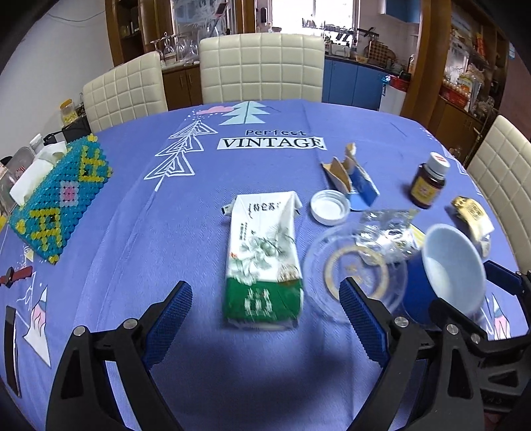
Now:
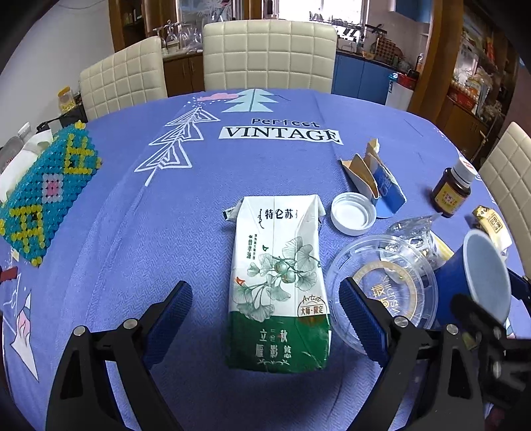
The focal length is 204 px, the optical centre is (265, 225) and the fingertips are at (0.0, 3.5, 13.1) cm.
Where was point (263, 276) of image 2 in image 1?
[251, 252]
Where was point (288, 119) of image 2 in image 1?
[278, 130]
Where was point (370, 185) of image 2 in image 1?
[345, 182]
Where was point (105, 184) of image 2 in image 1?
[116, 190]
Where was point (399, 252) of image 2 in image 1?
[375, 240]
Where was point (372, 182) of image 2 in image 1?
[346, 181]
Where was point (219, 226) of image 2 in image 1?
[218, 221]
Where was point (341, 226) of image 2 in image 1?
[320, 217]
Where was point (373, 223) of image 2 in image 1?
[347, 214]
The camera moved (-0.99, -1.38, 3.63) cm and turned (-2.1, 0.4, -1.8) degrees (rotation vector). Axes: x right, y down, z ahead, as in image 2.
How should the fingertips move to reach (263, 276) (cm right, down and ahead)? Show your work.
Match in image 1: (251, 252)
Lens distortion: small
Corrected for the turn = (251, 252) rotated by (2.1, -0.4, 1.8) degrees = (249, 244)
Parallax in y = 244 - 276 = -32 px
Pixels from centre = 244 - 225 = 19 px
Depth = (focal length · move down - pixels from centre · move ahead) / parallax = (204 · (-1.38) - 19 · 3.63) / (-32) = (-281.52 - 68.97) / (-32) = -350.49 / (-32) = 11.0 cm
Right of the camera = (x - centre x) · depth / focal length = (263 - 265) · 11.0 / 204 = -0.1 cm
Down from the camera = (y - centre y) · depth / focal length = (276 - 225) · 11.0 / 204 = 2.8 cm
From the fingertips = (right, down, depth) - fingertips = (-0.1, 2.8, 11.0) - (0.0, 3.5, 13.1) = (-0.1, -0.7, -2.1) cm
Between the fingers? maybe
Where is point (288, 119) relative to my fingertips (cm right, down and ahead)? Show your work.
Match in image 1: (278, 130)
Lens distortion: too large to triangulate
Estimated depth ≈ 28.6 cm
Right of the camera ≈ 3.5 cm
Down from the camera ≈ -16.4 cm
From the fingertips = (right, down, depth) - fingertips = (3.5, -16.4, 28.6) - (0.0, 3.5, 13.1) = (3.5, -19.9, 15.5) cm
Between the fingers? no
